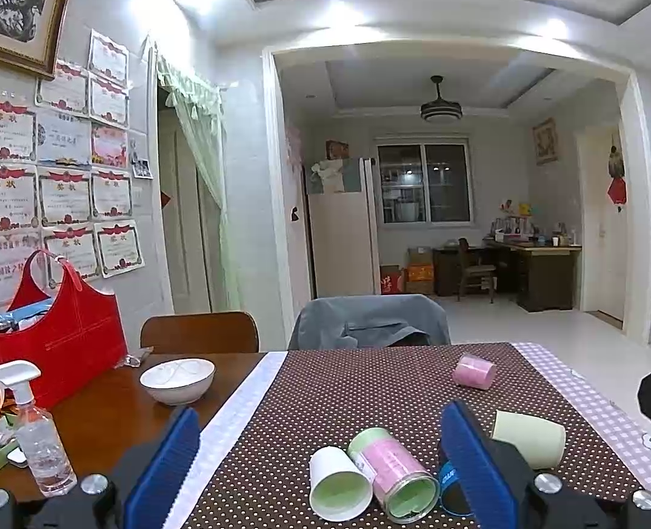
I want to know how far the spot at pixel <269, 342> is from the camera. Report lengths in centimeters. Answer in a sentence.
The range from the camera to the spot at pixel <269, 342> is 264 centimeters.
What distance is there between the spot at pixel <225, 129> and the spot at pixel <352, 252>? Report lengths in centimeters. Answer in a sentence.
Going straight from the spot at pixel <225, 129> to the spot at pixel <352, 252> covers 205 centimeters.
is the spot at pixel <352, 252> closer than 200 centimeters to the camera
Nope.
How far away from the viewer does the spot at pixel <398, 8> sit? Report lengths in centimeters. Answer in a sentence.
The picture puts the spot at pixel <398, 8> at a depth of 211 centimeters.
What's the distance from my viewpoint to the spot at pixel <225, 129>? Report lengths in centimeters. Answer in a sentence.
The spot at pixel <225, 129> is at a depth of 253 centimeters.
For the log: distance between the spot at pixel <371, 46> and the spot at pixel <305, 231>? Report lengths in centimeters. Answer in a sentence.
Measured point to point, the spot at pixel <371, 46> and the spot at pixel <305, 231> are 222 centimeters apart.
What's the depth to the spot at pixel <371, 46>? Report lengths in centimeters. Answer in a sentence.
The distance between the lens and the spot at pixel <371, 46> is 244 centimeters.
